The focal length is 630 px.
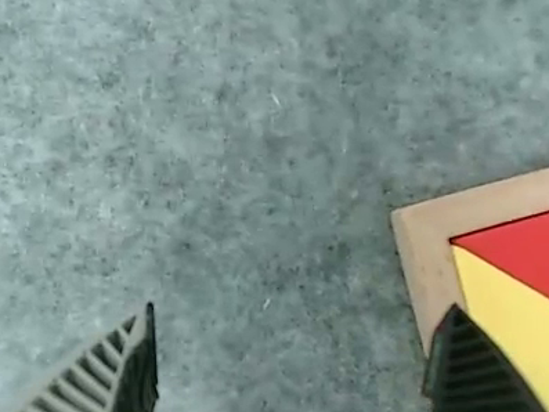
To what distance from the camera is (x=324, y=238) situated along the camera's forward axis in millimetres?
149

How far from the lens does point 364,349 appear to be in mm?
150

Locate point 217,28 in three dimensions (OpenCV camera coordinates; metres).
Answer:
(-0.013, -0.041, 0.148)

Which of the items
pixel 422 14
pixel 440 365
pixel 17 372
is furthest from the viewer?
pixel 422 14

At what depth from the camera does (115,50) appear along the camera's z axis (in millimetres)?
144

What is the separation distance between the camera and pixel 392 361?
0.494ft

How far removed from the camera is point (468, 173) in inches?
6.15

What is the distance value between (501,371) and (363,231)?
0.174ft

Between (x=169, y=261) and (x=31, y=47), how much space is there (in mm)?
58

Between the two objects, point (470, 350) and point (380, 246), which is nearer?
point (470, 350)

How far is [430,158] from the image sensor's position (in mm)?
155

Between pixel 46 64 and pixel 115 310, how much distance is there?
58 mm

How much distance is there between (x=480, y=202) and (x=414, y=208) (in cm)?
1.5

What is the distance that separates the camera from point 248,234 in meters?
0.146

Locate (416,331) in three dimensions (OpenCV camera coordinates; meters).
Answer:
(0.033, 0.030, 0.152)

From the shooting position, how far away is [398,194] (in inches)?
6.03

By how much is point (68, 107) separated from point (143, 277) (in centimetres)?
4.3

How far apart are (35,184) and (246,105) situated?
0.171ft

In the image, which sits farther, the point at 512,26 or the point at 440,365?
the point at 512,26

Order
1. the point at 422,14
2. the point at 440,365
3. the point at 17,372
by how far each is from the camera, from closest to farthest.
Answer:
the point at 440,365 → the point at 17,372 → the point at 422,14

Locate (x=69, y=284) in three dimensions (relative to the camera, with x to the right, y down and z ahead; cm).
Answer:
(-4.6, 1.8, 13.9)

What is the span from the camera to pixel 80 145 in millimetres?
141

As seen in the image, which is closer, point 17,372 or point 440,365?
point 440,365
